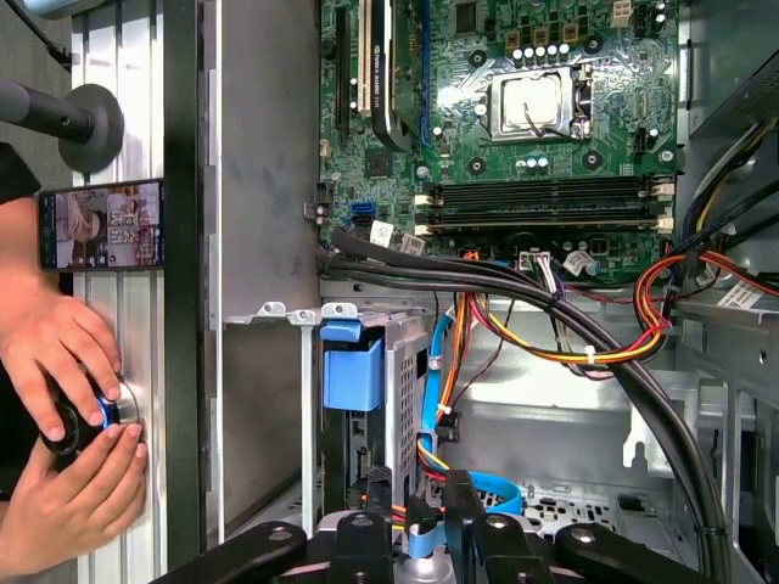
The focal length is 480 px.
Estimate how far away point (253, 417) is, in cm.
29.1
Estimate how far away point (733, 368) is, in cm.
21.5
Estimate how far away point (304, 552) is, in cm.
10.3
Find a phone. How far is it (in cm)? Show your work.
Location: (95, 225)
Endpoints: (101, 185), (101, 269)
Apparent size = 269 − 185 = 84 px
True size ≈ 7.8 cm
Depth = focal length × true size ÷ apparent size = 480 × 7.8 ÷ 84 = 44.6 cm
